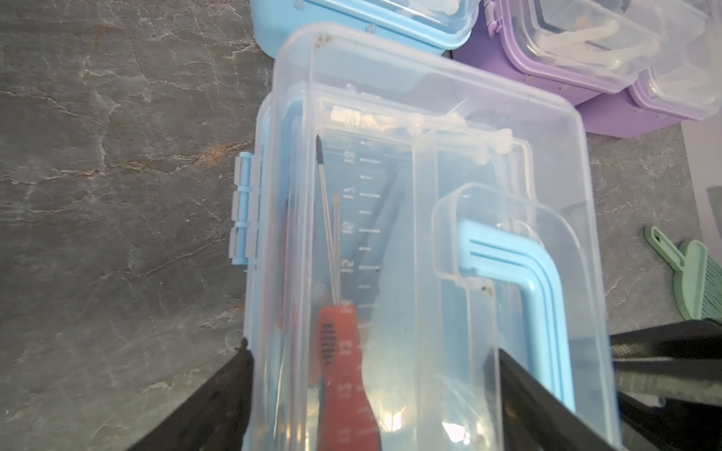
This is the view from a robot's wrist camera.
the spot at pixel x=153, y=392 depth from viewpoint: 150 mm
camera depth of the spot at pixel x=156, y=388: 150 mm
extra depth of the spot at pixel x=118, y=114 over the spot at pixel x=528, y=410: 91 mm
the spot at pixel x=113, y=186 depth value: 156 mm
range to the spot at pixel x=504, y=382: 82 mm
